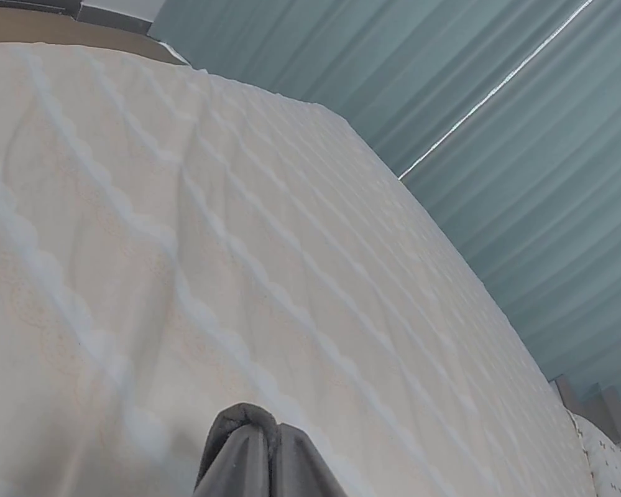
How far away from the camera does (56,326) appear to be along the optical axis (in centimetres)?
12.4

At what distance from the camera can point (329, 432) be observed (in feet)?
0.67

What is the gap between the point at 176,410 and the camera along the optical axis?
0.14 meters

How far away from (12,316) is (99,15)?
2.05 m

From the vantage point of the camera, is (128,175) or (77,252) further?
(128,175)

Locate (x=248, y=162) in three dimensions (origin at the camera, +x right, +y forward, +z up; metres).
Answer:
(-0.074, 0.381, 0.105)

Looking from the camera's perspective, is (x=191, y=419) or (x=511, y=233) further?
(x=511, y=233)

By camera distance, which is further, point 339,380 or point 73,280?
point 339,380

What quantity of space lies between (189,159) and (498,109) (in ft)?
4.40

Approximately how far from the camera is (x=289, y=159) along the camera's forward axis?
0.48 meters

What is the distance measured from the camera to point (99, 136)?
0.23 m

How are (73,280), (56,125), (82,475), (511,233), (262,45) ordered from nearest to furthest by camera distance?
1. (82,475)
2. (73,280)
3. (56,125)
4. (511,233)
5. (262,45)

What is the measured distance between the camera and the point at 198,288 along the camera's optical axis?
205 mm

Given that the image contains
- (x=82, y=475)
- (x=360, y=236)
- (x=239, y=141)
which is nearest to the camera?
(x=82, y=475)

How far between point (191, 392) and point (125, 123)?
9.73 inches

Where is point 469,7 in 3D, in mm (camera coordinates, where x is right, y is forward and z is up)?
(675, 1095, 981)

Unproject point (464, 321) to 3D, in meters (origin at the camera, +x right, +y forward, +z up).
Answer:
(0.307, 0.609, -0.142)

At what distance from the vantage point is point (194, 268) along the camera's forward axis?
214 millimetres

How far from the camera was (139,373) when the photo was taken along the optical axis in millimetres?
141

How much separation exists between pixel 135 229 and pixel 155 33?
84.61 inches

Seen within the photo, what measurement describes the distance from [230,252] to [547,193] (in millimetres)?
1440

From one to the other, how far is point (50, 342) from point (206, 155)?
246mm

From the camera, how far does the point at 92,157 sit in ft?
0.69
